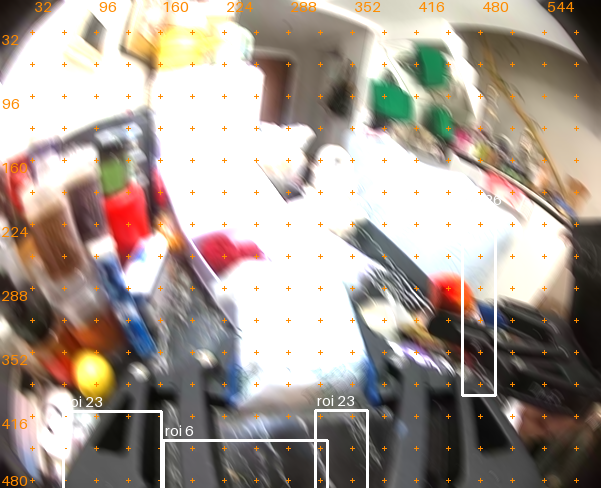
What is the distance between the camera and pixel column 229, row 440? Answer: around 17.1 cm
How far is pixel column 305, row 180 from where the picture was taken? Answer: around 83.1 cm
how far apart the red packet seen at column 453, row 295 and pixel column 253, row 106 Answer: around 113.9 cm
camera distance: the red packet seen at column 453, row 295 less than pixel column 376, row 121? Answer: yes
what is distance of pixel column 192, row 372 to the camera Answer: around 6.6 cm
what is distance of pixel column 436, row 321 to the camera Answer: around 12.0 cm
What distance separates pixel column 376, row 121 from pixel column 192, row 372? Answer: around 223.0 cm
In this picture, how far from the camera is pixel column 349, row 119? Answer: around 195.9 cm
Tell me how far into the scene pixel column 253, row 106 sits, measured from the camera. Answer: around 92.6 cm
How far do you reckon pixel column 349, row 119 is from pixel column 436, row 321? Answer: around 232.5 cm
